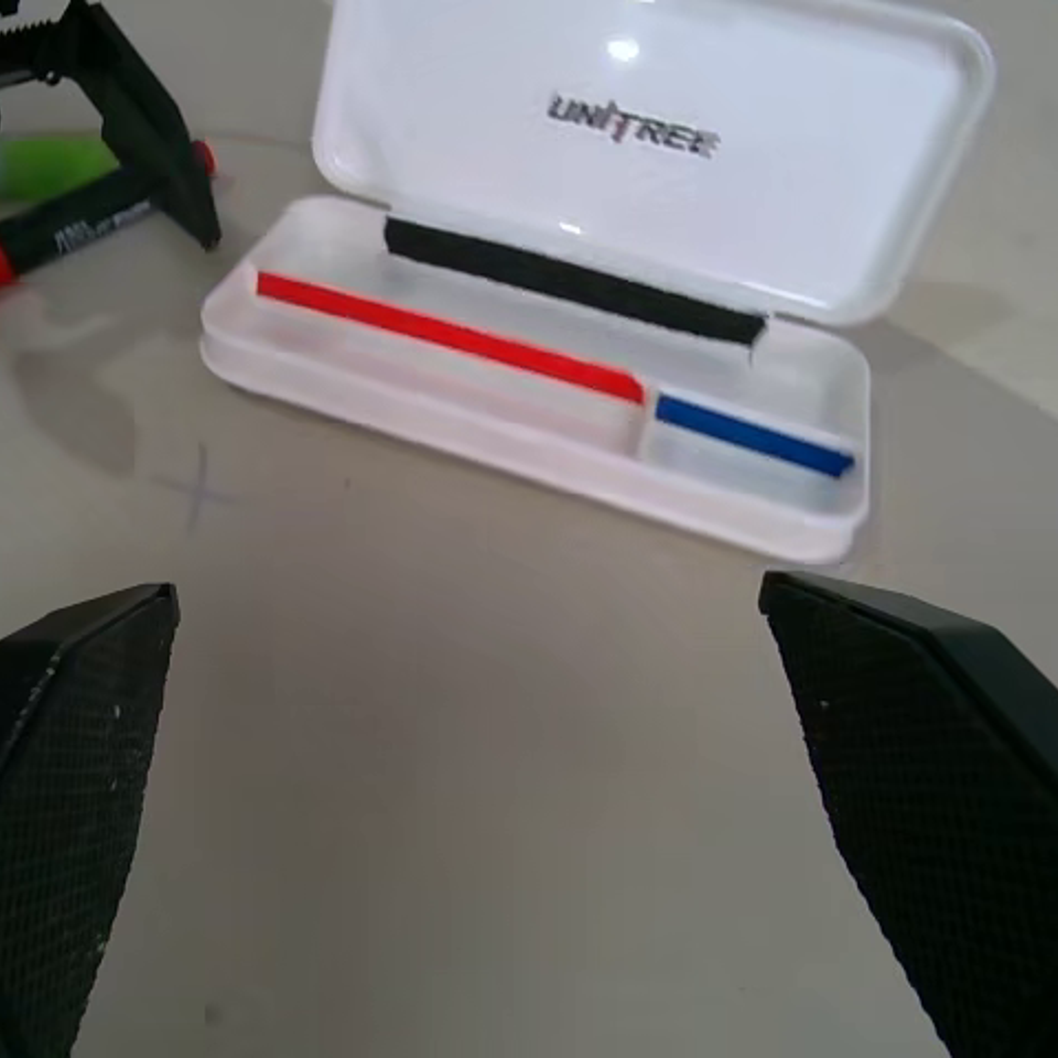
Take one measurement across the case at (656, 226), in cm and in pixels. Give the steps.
Physical span ≈ 18.9 cm
Endpoints: (316, 127), (894, 296)
Span in the image = √((894 − 316)² + (296 − 127)²) = 602 px
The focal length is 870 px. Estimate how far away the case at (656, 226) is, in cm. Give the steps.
Depth = focal length × physical span ÷ span in the image = 870 × 18.9 ÷ 602 = 27.3 cm
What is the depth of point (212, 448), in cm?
24.7
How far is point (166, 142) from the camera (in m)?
0.259
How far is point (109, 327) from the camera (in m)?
0.275
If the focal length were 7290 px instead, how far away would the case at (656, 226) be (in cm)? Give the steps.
Depth = focal length × physical span ÷ span in the image = 7290 × 18.9 ÷ 602 = 228.9 cm
